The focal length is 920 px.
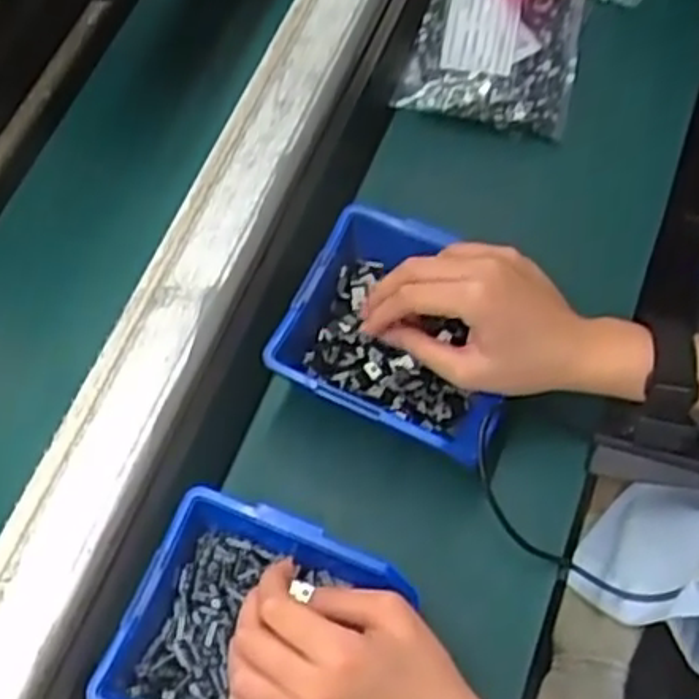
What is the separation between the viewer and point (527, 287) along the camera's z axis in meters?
0.506

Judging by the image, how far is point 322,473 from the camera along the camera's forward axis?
56.3 cm

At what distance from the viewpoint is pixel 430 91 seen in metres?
0.644

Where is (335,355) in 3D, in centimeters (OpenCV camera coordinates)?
(-0.9, 0.4, 57.0)

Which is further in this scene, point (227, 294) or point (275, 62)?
point (275, 62)

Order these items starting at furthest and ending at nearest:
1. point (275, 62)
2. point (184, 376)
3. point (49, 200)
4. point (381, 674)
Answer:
point (49, 200), point (275, 62), point (184, 376), point (381, 674)

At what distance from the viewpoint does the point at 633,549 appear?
555 mm

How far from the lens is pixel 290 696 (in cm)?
41.7

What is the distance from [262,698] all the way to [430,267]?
0.239 m

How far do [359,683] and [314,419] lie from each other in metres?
0.184

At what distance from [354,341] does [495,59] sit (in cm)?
23.5

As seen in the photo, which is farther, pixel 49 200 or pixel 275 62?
pixel 49 200

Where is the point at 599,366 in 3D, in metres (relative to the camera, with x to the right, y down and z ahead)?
(0.138, 0.010, 0.515)

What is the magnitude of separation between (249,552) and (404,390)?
0.136 meters

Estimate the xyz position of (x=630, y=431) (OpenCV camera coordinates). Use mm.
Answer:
(151, 44, 503)

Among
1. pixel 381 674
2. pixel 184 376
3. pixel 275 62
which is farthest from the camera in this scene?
pixel 275 62

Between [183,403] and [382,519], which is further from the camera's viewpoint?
[382,519]

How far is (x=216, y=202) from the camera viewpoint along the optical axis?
0.496 metres

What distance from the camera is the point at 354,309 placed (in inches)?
22.59

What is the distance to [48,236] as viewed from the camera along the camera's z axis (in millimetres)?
643

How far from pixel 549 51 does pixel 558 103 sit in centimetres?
4.3

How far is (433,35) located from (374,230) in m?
0.186

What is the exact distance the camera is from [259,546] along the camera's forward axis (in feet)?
1.640
